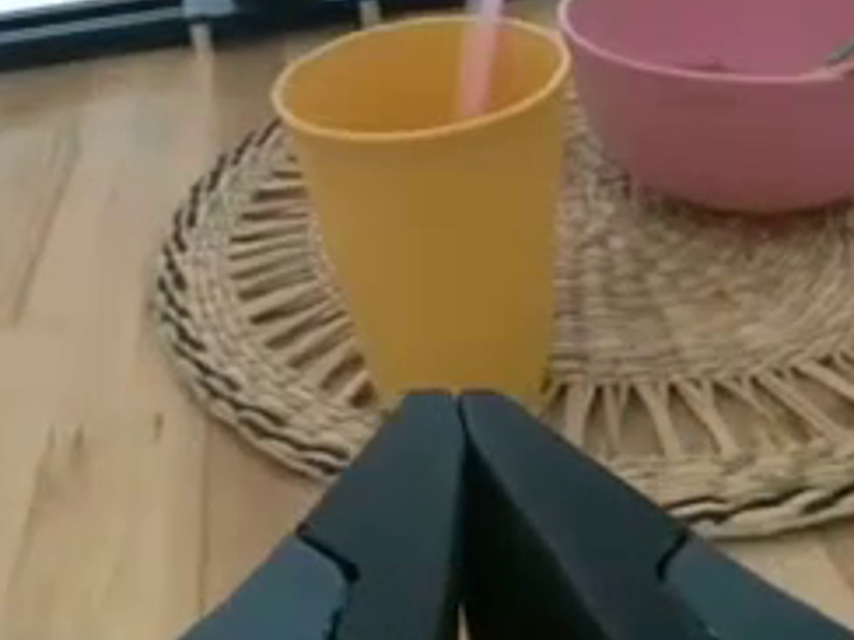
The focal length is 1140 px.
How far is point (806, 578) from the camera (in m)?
0.294
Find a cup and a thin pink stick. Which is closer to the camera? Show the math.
Cup: at (432, 187), depth ≈ 29.9 cm
Thin pink stick: at (484, 1), depth ≈ 33.8 cm
Compare the depths: 29.9 < 33.8
Closer to the camera: cup
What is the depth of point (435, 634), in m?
0.063
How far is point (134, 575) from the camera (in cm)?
32.6
